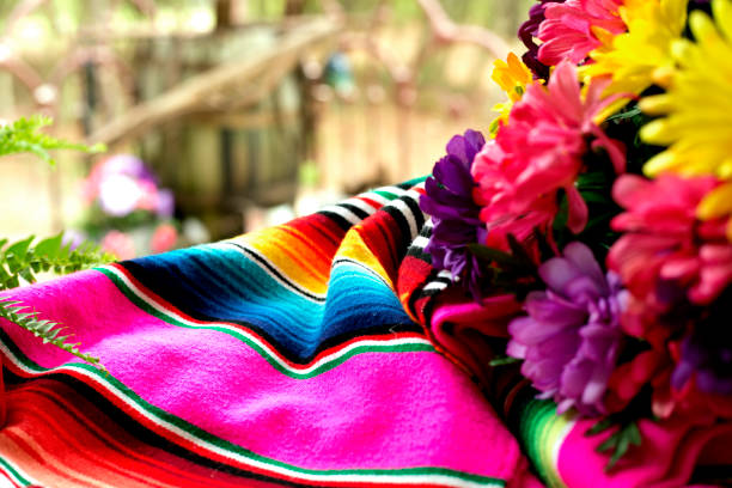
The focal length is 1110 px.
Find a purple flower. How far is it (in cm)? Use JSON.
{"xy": [571, 331], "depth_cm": 66.0}
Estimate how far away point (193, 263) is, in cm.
90.8
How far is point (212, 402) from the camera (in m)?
0.772
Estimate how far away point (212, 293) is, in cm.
90.0
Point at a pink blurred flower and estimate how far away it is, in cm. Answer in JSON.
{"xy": [542, 157], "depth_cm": 63.4}
